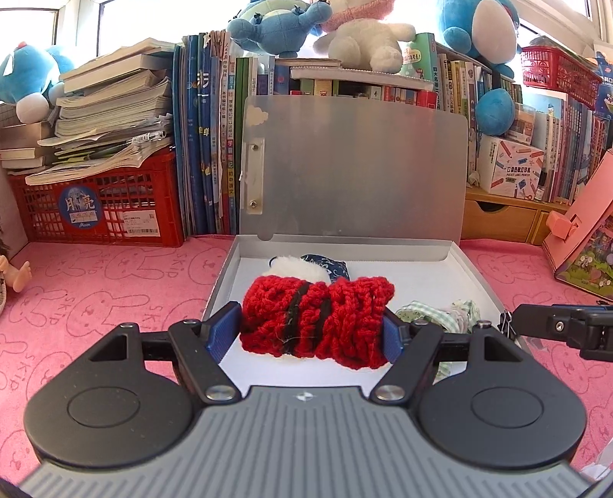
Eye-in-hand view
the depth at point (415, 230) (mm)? Depth: 385 millimetres.
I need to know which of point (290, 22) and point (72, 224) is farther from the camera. Point (72, 224) is the more distant one.
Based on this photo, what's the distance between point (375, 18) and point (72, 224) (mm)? Straight line: 602 millimetres.
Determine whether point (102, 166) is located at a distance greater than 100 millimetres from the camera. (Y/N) Y
